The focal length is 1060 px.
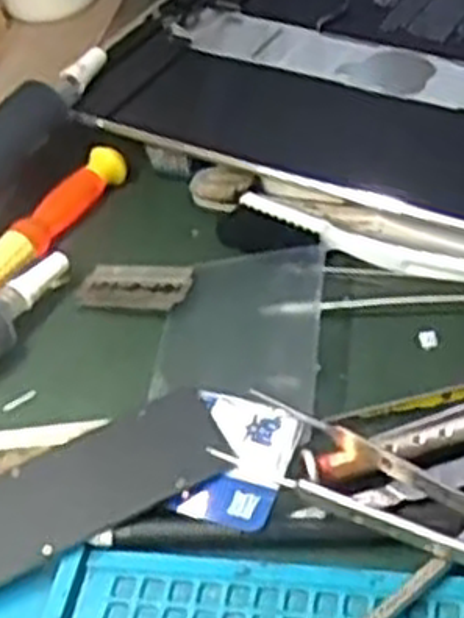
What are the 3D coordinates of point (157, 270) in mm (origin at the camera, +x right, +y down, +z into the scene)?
(-26, -14, 380)

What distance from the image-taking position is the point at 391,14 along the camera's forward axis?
0.461 meters

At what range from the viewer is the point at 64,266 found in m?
0.380

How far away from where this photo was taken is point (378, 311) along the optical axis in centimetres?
35.5

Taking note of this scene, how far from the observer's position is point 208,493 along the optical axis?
12.05 inches

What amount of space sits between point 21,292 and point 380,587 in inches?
6.35

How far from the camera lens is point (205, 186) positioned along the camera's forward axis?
15.82 inches

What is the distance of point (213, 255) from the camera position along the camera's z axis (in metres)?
0.383

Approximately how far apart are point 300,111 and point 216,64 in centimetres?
4.6

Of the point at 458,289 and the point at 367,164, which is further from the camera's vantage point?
the point at 367,164

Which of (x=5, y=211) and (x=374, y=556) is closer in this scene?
(x=374, y=556)

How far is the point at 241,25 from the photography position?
0.478m

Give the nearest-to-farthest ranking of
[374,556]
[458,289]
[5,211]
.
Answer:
[374,556] < [458,289] < [5,211]

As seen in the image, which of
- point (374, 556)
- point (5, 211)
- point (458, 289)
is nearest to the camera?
point (374, 556)

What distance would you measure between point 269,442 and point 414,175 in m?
0.157

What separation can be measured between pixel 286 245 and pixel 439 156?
0.277 ft

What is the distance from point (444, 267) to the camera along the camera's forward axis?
1.168 ft

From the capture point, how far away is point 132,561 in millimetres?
301

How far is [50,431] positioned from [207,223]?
10.3 centimetres

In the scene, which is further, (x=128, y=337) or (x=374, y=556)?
(x=128, y=337)

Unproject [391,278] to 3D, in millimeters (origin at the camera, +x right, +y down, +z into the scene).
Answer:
(55, -11, 362)

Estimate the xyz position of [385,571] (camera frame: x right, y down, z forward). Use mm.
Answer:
(41, 71, 286)

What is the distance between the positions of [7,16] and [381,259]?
0.260 m
